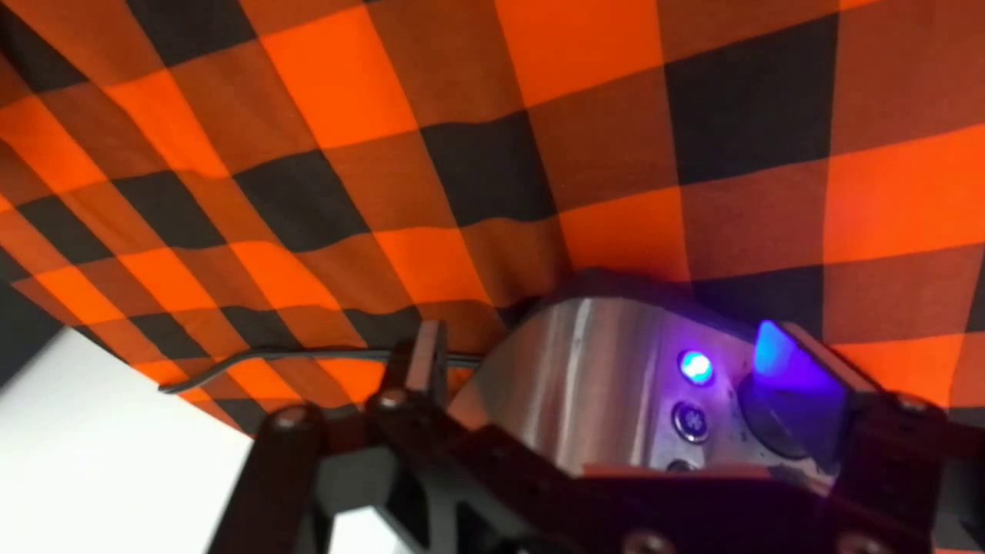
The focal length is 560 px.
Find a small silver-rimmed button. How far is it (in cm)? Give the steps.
Position in the image: (692, 422)
Endpoints: (689, 403), (689, 441)
Span in pixels = 441 − 403 = 38 px
Physical span ≈ 1.0 cm
Distance from the camera = focal length × physical span ÷ span in pixels = 560 × 1.0 ÷ 38 = 14.7 cm
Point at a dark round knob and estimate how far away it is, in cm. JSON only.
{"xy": [761, 423], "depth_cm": 15.3}
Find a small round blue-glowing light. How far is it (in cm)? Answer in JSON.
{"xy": [696, 368], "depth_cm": 16.2}
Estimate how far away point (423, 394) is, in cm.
12.0
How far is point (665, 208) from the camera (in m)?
0.175
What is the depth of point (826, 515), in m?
0.078
